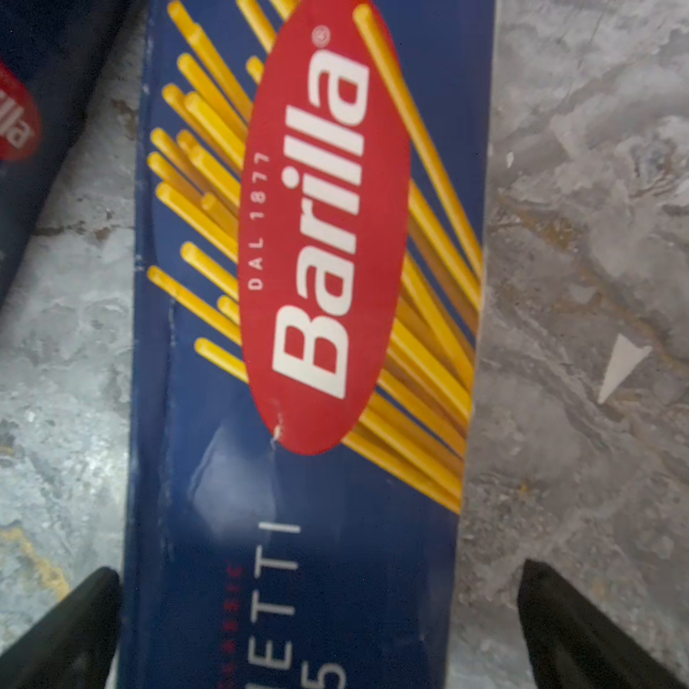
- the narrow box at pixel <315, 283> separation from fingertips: 0.07 meters.
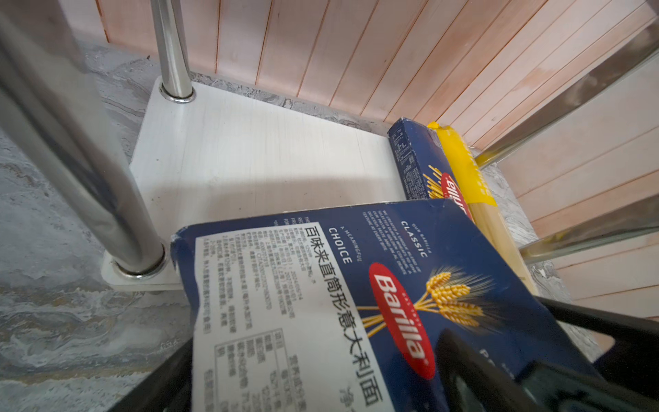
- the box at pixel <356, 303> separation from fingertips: 0.02 meters.
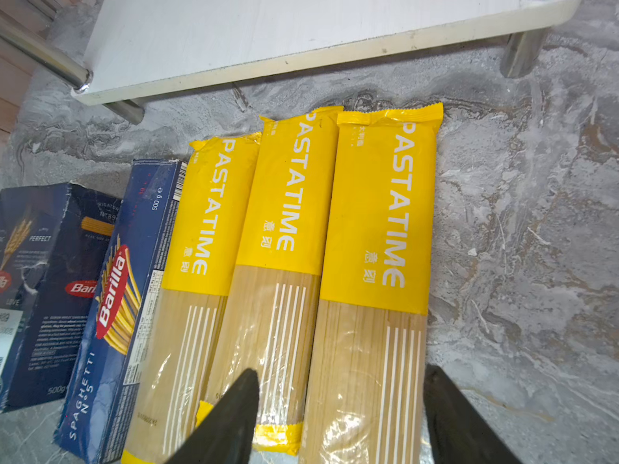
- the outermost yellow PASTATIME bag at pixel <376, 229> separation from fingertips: 0.13 meters.
